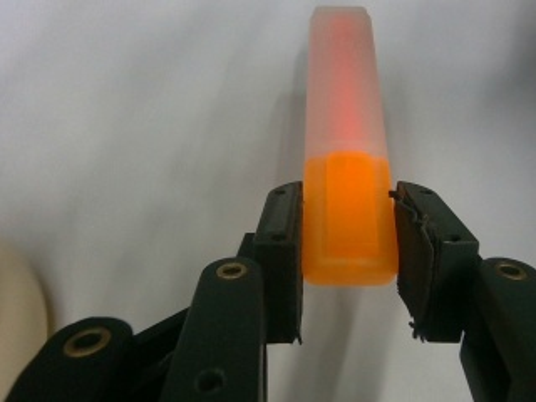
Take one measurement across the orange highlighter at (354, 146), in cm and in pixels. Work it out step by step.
Real size ≈ 2.1 cm
Opposite edges: (305, 146), (386, 146)
Apparent size = 386 − 305 = 81 px
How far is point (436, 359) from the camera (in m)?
0.13
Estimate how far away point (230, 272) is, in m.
0.07
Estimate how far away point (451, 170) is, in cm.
16.0
